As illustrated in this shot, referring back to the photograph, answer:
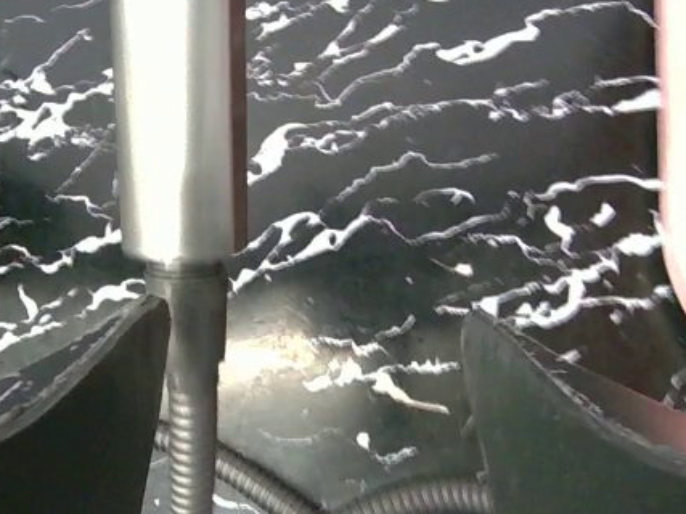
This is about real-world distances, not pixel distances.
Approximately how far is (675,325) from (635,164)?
0.077m

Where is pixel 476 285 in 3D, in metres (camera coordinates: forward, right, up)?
(0.293, 0.061, -0.013)

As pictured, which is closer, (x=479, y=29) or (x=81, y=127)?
(x=479, y=29)

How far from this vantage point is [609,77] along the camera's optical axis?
1.030 ft

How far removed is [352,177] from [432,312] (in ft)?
0.270

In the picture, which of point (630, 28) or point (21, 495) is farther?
point (630, 28)

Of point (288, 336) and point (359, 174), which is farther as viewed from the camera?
point (359, 174)

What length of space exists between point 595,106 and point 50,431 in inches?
11.64

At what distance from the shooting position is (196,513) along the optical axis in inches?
7.24

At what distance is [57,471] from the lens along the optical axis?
3.44 inches

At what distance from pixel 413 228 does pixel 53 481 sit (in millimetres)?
239

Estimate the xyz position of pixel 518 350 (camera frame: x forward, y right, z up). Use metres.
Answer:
(0.111, 0.030, -0.016)

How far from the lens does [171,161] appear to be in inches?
5.91

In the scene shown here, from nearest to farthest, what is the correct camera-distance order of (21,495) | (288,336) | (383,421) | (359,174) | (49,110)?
(21,495)
(383,421)
(288,336)
(359,174)
(49,110)

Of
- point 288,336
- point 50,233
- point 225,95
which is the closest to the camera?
point 225,95

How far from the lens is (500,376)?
12.1cm

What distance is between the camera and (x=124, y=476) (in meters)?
0.116

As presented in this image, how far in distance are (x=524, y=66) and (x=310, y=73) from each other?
0.115 metres

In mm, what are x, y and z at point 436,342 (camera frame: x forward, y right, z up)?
(288, 42, -39)

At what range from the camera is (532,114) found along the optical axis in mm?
316

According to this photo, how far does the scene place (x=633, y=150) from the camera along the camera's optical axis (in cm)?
29.9

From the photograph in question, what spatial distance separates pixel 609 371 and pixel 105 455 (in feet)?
0.735

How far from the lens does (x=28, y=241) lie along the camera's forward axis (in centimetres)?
35.4
